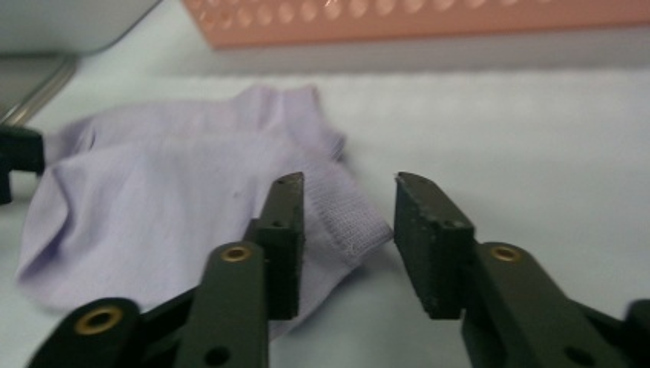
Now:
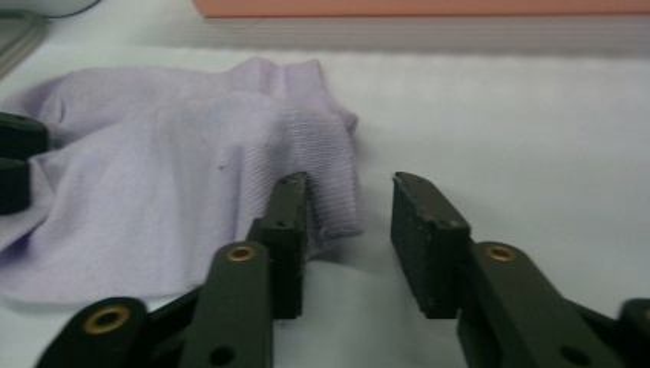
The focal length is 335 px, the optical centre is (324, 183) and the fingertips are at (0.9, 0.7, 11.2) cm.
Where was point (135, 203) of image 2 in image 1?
[146, 217]
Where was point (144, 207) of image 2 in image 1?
[154, 222]
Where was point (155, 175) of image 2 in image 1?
[167, 195]
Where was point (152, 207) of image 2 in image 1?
[160, 222]
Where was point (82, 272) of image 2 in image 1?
[103, 280]
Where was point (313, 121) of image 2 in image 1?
[306, 141]
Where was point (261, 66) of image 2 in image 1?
[262, 93]
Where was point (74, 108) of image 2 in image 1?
[102, 137]
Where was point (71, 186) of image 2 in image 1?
[94, 202]
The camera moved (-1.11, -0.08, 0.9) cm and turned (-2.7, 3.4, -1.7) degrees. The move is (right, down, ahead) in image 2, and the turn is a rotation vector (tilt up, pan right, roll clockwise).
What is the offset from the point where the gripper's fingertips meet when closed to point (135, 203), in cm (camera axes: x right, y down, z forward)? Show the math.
Same point in image 1: (146, 217)
Lens distortion: small, but the point shifts too little to triangulate reliably
Depth ≈ 12.4 cm
Right of the camera = (x - centre x) · depth / focal length = (135 - 324) · 12.4 / 335 = -7.0 cm
Down from the camera = (y - centre y) · depth / focal length = (203 - 183) · 12.4 / 335 = 0.7 cm
From the fingertips = (right, down, depth) - fingertips = (-7.0, 0.7, 12.4) - (0.9, 0.7, 11.2) = (-7.9, 0.0, 1.2) cm
Between the fingers? no
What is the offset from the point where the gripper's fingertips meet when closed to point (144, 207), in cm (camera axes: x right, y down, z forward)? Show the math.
Same point in image 1: (154, 222)
Lens distortion: small
Without the rotation = (154, 222) rotated by (2.7, -3.4, 1.7) degrees = (128, 202)
Disparity in x = 128 - 144 = -16 px
Pixels from centre = 128 - 324 = -196 px
Depth = (focal length · move right - pixels from centre · move ahead) / disparity = (335 · (-1.11) - (-196) · 0.9) / (-16) = (-371.85 - (-176.4)) / (-16) = -195.45 / (-16) = 12.2 cm
Right of the camera = (x - centre x) · depth / focal length = (144 - 324) · 12.2 / 335 = -6.6 cm
Down from the camera = (y - centre y) · depth / focal length = (207 - 183) · 12.2 / 335 = 0.9 cm
From the fingertips = (right, down, depth) - fingertips = (-6.6, 0.9, 12.2) - (0.9, 0.7, 11.2) = (-7.5, 0.2, 1.0) cm
Between the fingers? no
